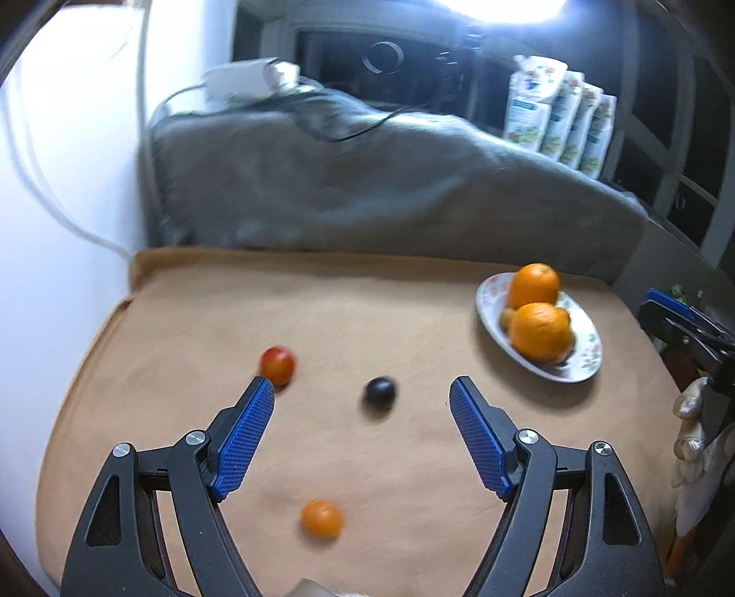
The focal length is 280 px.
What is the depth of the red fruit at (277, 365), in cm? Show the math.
Physical size ≈ 3.3 cm
Opposite edges: (263, 353), (293, 379)
Size in the image = √((293 − 263)² + (379 − 353)²) = 40 px
Depth = focal length × physical size ÷ size in the image = 280 × 3.3 ÷ 40 = 23.1 cm
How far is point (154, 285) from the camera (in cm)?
29.4
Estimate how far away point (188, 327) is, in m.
0.260
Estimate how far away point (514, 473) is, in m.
0.062
